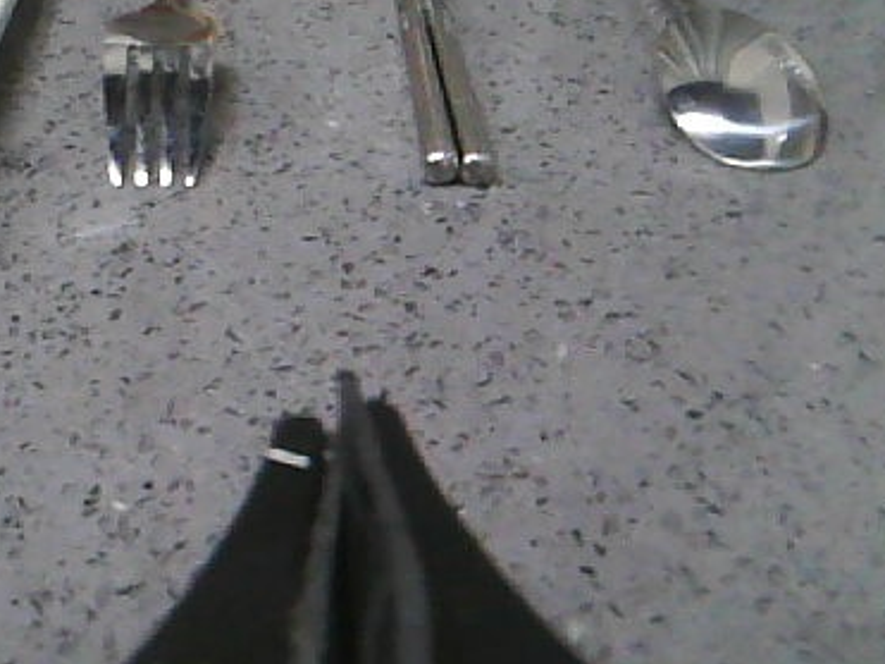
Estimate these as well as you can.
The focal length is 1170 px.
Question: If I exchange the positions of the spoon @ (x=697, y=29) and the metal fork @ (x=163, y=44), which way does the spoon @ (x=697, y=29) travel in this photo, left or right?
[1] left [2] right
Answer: 1

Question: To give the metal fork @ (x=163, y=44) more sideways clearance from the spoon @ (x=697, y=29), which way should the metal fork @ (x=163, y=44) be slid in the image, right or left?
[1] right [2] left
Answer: 2

